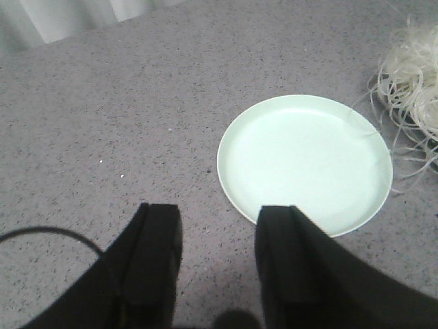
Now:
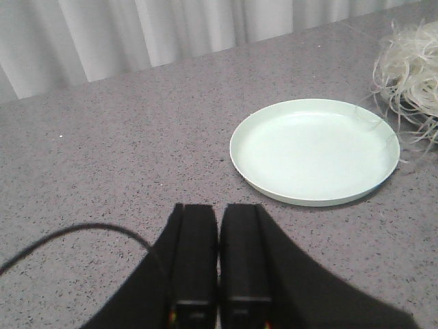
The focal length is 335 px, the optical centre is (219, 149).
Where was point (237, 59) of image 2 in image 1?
[218, 15]
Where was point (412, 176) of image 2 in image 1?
[400, 199]
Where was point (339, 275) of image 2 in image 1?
hidden
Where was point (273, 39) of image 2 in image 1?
out of view
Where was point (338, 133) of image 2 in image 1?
[329, 139]
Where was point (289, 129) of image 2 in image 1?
[278, 131]
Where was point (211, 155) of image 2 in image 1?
[197, 164]
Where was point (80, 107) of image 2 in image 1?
[41, 86]
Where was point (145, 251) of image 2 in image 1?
hidden
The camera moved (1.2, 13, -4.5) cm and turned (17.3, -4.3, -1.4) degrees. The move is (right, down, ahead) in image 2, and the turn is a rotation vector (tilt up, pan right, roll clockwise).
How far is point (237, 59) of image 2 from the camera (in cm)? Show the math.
In image 1: (218, 15)
Lens distortion: small
Corrected for the turn = (218, 15) rotated by (-17.3, 4.3, 1.4) degrees = (244, 123)
Parallax in y = 123 - 59 = 64 px
Pixels from centre = 123 - 149 = -26 px
Depth = (focal length * move down - pixels from centre * move ahead) / parallax = (335 * 13 - (-26) * (-4.5)) / 64 = (4355 - 117) / 64 = 4238 / 64 = 66.2 cm
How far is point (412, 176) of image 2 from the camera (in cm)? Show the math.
In image 1: (400, 199)
Lens distortion: small
Corrected for the turn = (400, 199) rotated by (-17.3, 4.3, 1.4) degrees = (452, 322)
Parallax in y = 322 - 176 = 146 px
Pixels from centre = 322 - 149 = 173 px
Depth = (focal length * move down - pixels from centre * move ahead) / parallax = (335 * 13 - 173 * (-4.5)) / 146 = (4355 - (-778.5)) / 146 = 5133.5 / 146 = 35.2 cm
